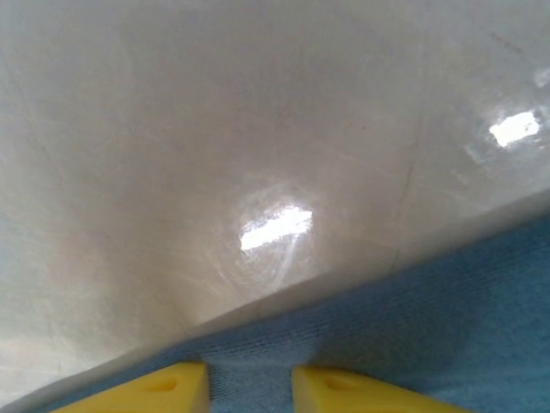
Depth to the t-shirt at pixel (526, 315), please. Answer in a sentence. From the viewpoint of this photo, the t-shirt at pixel (526, 315) is 2.8 inches away.
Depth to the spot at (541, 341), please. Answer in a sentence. From the viewpoint of this photo, the spot at (541, 341) is 2.9 inches away.
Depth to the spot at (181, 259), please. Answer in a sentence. From the viewpoint of this photo, the spot at (181, 259) is 2.9 inches away.
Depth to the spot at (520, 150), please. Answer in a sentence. From the viewpoint of this photo, the spot at (520, 150) is 2.4 inches away.
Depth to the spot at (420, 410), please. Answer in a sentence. From the viewpoint of this photo, the spot at (420, 410) is 2.7 inches away.
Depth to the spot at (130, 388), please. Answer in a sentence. From the viewpoint of this photo, the spot at (130, 388) is 2.9 inches away.
